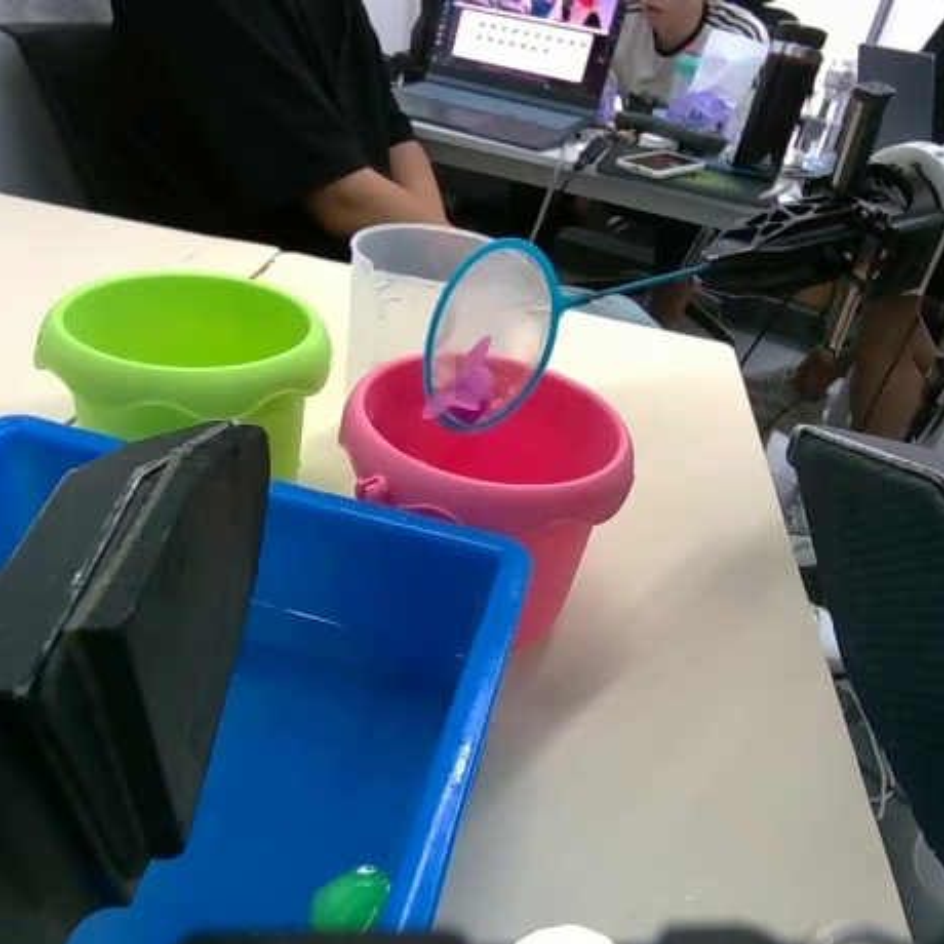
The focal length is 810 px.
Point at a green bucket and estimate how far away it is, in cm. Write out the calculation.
Location: (156, 378)
Endpoints: (44, 322), (315, 392)
Span in pixels = √((315 − 44)² + (392 − 322)²) = 280 px
Real span ≈ 10.8 cm
Depth = focal length × real span / span in pixels = 810 × 10.8 / 280 = 31.2 cm
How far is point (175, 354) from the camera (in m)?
0.38
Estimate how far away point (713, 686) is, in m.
0.34
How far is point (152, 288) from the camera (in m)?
0.37
